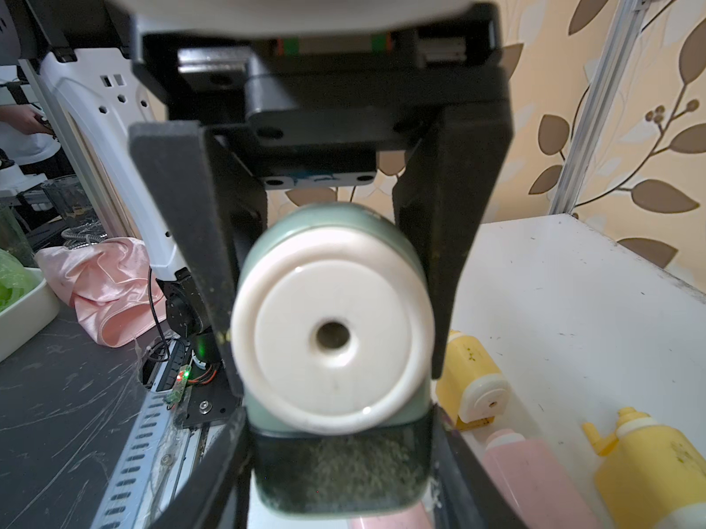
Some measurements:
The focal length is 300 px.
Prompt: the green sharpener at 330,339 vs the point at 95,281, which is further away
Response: Probably the point at 95,281.

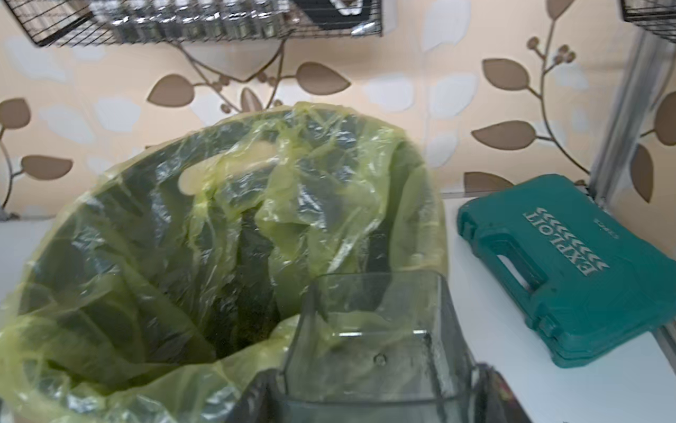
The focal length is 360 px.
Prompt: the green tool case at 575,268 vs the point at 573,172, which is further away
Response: Probably the point at 573,172.

